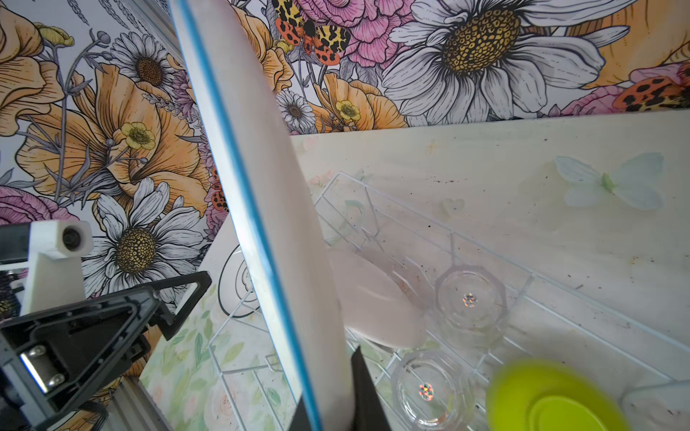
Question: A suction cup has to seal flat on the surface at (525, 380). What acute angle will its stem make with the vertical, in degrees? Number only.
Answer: 47

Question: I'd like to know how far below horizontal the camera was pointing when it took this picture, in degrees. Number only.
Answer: 50

